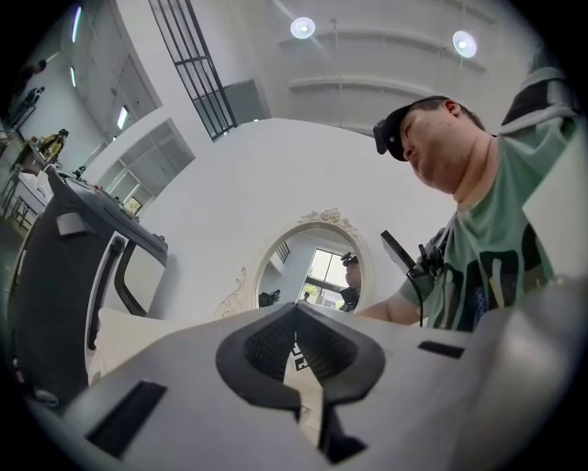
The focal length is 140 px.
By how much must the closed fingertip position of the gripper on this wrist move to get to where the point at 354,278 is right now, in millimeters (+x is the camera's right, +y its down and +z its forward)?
(260, 136, 454)

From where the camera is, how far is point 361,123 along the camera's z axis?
3.28m

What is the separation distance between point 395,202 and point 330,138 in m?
1.03

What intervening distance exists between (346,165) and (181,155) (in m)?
2.76

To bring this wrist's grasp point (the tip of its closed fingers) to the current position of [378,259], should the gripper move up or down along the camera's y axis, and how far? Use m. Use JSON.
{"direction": "down", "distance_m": 0.061}

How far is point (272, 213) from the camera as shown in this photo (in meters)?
0.82

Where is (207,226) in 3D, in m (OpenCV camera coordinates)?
(-0.603, -0.058, 0.884)

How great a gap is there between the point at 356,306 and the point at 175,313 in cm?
93.9

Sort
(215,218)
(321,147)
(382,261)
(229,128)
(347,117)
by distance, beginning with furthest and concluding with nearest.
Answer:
(347,117)
(229,128)
(321,147)
(215,218)
(382,261)

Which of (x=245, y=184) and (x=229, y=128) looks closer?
(x=245, y=184)

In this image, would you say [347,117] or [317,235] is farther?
[347,117]

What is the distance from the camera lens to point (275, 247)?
68.7 centimetres

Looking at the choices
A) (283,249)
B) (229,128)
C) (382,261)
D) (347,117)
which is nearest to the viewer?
(382,261)

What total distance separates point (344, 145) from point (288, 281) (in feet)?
4.27

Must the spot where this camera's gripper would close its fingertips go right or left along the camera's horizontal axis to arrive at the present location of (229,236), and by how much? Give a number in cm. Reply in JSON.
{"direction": "left", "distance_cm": 39.0}

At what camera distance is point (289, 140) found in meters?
1.40

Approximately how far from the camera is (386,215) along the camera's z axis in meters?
0.69

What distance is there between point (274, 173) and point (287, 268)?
0.77 m

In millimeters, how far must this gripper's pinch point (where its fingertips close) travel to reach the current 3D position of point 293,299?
556

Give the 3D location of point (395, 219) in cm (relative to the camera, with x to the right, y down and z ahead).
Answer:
(56.6, -8.7, 66.2)

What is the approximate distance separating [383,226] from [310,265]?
0.44m

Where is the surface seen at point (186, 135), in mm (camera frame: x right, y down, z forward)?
(-1653, -1553, 1568)

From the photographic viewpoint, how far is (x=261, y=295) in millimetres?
606

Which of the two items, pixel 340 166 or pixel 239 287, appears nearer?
pixel 239 287

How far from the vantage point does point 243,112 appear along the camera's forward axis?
2.84 m

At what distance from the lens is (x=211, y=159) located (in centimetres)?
158.5

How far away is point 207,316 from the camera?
0.55 m
